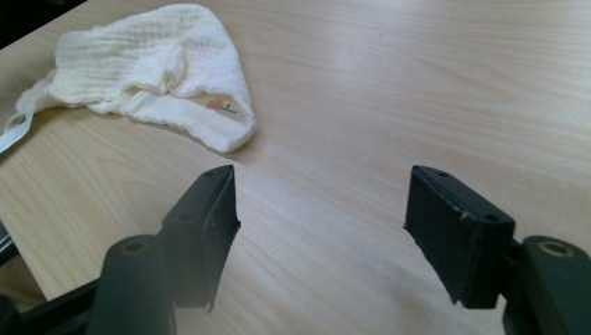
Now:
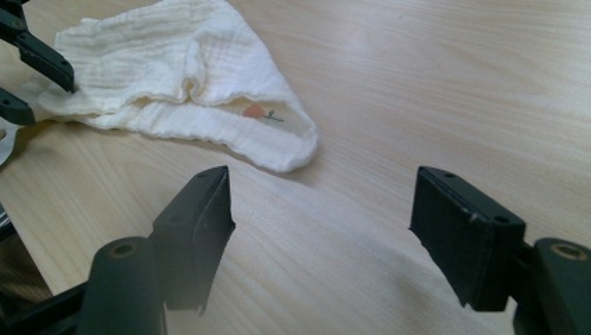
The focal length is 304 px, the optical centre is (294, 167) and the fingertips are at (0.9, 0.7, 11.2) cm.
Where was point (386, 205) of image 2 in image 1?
[369, 212]
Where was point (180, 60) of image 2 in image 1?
[166, 58]
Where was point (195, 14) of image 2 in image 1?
[184, 21]
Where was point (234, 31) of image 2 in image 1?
[211, 37]
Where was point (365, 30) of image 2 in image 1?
[348, 48]
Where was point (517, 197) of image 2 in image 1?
[493, 199]
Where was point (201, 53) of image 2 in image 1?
[183, 55]
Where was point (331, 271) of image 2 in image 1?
[317, 276]
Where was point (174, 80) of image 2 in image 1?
[159, 74]
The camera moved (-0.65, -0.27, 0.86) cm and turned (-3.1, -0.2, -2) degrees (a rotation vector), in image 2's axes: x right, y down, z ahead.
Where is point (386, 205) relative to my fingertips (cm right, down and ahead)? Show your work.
Same point in image 1: (369, 212)
Lens distortion: small
Without the rotation = (369, 212) rotated by (3.1, 0.2, 2) degrees = (368, 198)
Parallax in x = 368 - 386 = -18 px
Pixels from centre = 368 - 294 = 74 px
Depth = (focal length * move right - pixels from centre * move ahead) / parallax = (304 * (-0.65) - 74 * 0.86) / (-18) = (-197.6 - 63.64) / (-18) = -261.24 / (-18) = 14.5 cm
Right of the camera = (x - centre x) * depth / focal length = (386 - 294) * 14.5 / 304 = 4.4 cm
Down from the camera = (y - centre y) * depth / focal length = (205 - 167) * 14.5 / 304 = 1.8 cm
From the fingertips = (right, down, depth) - fingertips = (4.4, 1.8, 14.5) - (0.9, 0.7, 11.2) = (3.5, 1.1, 3.3) cm
Between the fingers? no
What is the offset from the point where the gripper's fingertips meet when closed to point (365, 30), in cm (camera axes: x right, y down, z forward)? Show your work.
Same point in image 1: (348, 48)
Lens distortion: small, but the shift is too small to rely on once the turn is undone
Depth by eye ~ 22.9 cm
Right of the camera = (x - centre x) * depth / focal length = (365 - 294) * 22.9 / 304 = 5.3 cm
Down from the camera = (y - centre y) * depth / focal length = (30 - 167) * 22.9 / 304 = -10.3 cm
From the fingertips = (right, down, depth) - fingertips = (5.3, -10.3, 22.9) - (0.9, 0.7, 11.2) = (4.4, -11.0, 11.7) cm
Between the fingers? no
